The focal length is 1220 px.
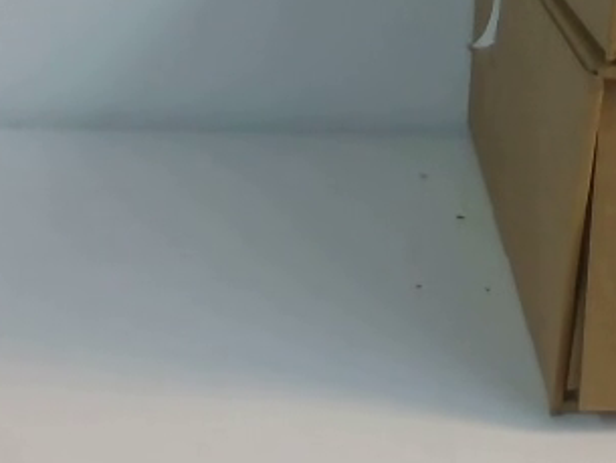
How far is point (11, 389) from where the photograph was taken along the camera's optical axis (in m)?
0.488

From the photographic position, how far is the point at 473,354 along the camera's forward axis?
51.4 centimetres

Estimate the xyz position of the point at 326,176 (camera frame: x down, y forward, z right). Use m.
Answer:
(-0.031, 0.699, 0.010)

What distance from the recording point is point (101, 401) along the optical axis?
1.573 feet

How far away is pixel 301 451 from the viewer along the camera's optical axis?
0.448m

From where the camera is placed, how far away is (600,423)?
18.39 inches

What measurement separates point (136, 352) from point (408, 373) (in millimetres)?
113

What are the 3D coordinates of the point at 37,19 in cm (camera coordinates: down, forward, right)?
(-12.4, 72.9, -15.6)

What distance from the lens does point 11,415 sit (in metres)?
0.470

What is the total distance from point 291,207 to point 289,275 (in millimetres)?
81

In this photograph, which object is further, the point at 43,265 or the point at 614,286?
the point at 43,265

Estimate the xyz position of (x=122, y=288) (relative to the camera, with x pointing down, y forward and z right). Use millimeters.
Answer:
(26, 568, -84)

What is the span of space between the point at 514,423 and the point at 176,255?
0.205 meters

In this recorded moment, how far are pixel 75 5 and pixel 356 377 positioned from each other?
33.5 cm

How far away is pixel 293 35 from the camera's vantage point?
2.410 ft

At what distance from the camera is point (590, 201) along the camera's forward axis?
43.3 centimetres

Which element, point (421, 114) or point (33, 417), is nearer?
point (33, 417)

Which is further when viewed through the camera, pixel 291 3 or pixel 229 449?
pixel 291 3

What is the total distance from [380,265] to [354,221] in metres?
0.054

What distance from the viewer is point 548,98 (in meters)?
0.493

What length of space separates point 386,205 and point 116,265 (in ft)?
0.504
